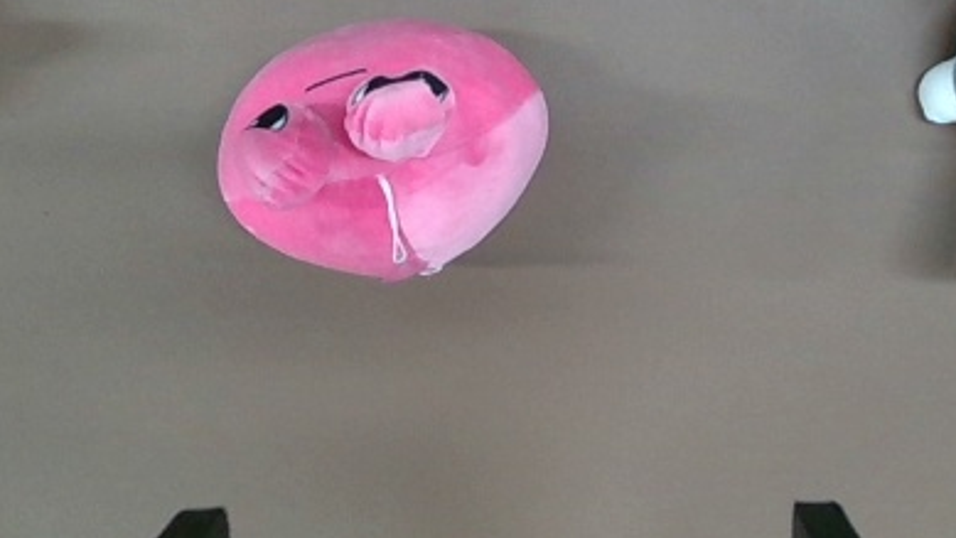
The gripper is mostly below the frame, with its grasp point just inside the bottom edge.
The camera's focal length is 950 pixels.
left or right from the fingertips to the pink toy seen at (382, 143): left
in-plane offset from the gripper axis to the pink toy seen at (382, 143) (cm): left by 7.6 and up by 4.1
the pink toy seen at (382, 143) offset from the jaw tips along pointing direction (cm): 28.5
